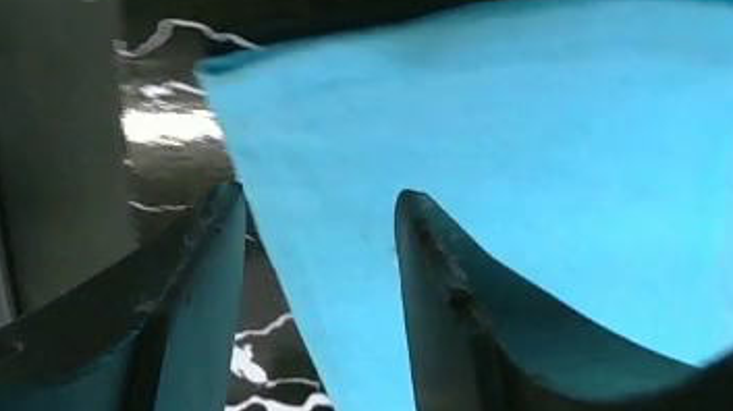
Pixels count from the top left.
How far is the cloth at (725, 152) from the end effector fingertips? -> The separation between the fingertips and the cloth at (725, 152) measures 12.2 centimetres.
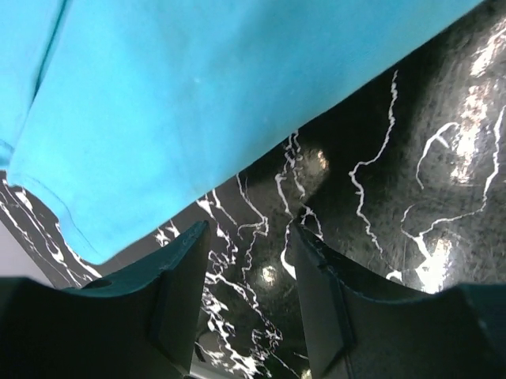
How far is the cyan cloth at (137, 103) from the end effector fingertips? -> The separation between the fingertips and the cyan cloth at (137, 103) measures 8.0 centimetres.
